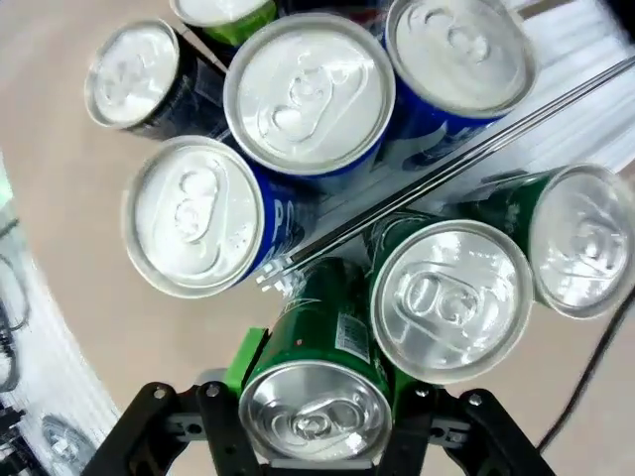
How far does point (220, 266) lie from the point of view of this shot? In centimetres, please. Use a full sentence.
From the viewpoint of this photo, point (220, 266) is 10.7 cm away.
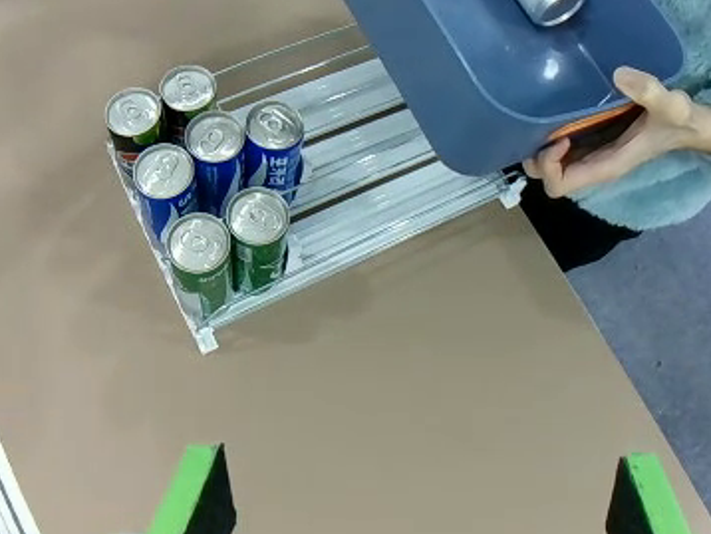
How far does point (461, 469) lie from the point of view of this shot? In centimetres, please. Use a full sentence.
From the viewpoint of this photo, point (461, 469) is 65.9 cm away.
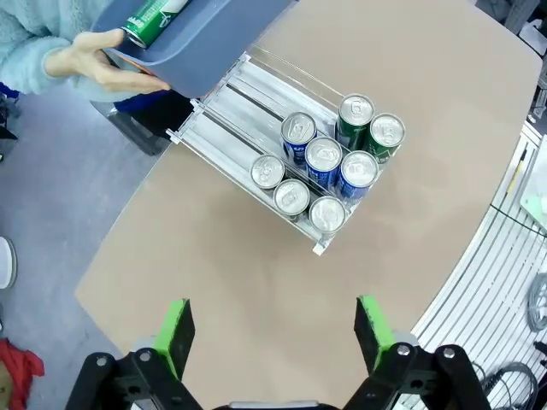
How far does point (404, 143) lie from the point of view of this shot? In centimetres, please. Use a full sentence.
From the viewpoint of this photo, point (404, 143) is 53.9 cm away.
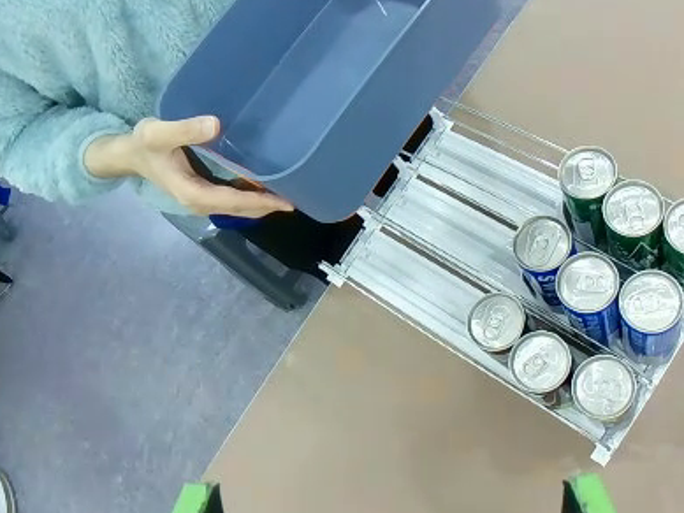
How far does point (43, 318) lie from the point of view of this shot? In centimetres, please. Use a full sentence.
From the viewpoint of this photo, point (43, 318) is 233.2 cm away.
